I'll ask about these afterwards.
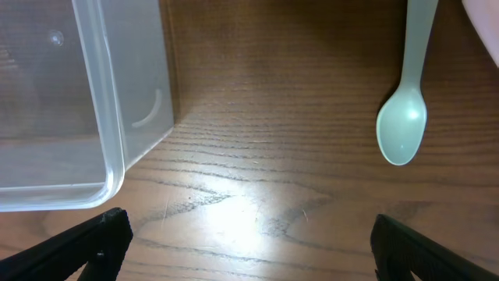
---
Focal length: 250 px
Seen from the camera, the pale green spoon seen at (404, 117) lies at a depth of 18 cm.
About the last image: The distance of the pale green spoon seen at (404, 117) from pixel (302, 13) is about 10 cm.
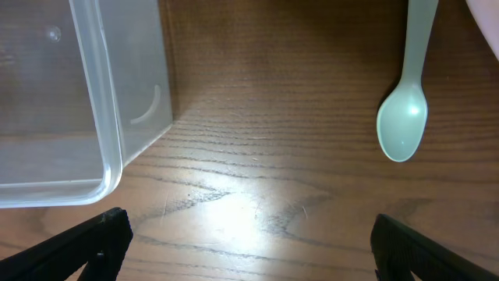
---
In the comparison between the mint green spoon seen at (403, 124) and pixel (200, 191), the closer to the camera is the mint green spoon seen at (403, 124).
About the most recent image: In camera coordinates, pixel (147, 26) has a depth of 18 cm.
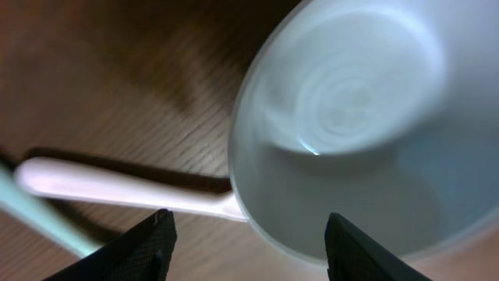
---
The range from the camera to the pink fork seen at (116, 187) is 14 cm.
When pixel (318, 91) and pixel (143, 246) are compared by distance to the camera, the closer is pixel (143, 246).
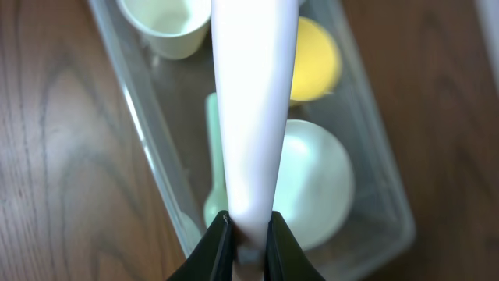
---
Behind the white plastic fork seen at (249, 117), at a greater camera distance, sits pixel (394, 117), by 25 cm.
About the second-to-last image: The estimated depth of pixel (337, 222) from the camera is 8 cm.
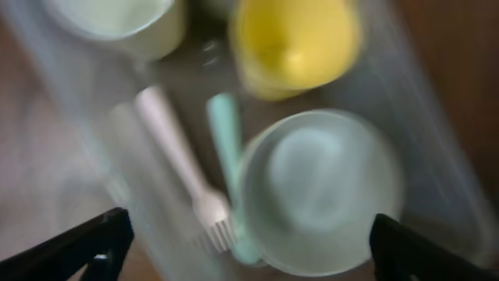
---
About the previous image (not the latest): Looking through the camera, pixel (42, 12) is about 25 cm away.
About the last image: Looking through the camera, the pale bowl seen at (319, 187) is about 21 cm away.
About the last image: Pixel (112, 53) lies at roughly 23 cm from the camera.
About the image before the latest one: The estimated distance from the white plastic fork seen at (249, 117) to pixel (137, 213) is 24 cm.
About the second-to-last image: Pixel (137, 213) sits 26 cm from the camera.
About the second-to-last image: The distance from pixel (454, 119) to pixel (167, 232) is 40 cm.
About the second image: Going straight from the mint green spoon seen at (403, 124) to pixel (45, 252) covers 20 cm.
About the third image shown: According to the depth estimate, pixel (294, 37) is 11 cm from the camera.
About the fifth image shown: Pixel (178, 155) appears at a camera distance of 23 cm.
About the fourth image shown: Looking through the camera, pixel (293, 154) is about 24 cm away.
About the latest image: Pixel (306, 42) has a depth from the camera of 18 cm.
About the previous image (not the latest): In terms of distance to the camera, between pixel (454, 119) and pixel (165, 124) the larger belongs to pixel (454, 119).
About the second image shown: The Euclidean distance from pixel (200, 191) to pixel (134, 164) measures 6 cm.
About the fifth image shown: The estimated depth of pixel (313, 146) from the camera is 19 cm.
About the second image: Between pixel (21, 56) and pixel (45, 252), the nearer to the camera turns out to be pixel (45, 252).
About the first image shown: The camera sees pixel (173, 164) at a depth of 21 cm.
